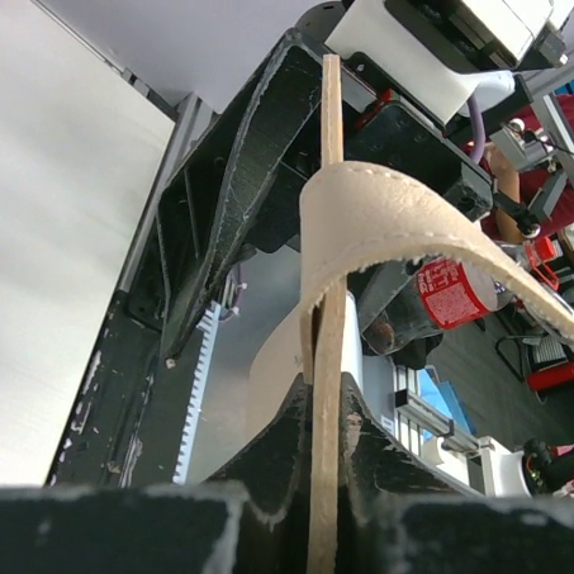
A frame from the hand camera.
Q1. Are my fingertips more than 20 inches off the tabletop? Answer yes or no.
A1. No.

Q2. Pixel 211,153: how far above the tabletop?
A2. Its height is 13.3 inches.

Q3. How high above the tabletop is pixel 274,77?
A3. Its height is 15.2 inches.

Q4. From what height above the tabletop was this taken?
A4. It's 18.6 inches up.

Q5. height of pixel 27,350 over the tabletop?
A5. It's 0.0 inches up.

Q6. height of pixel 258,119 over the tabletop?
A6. It's 14.7 inches up.

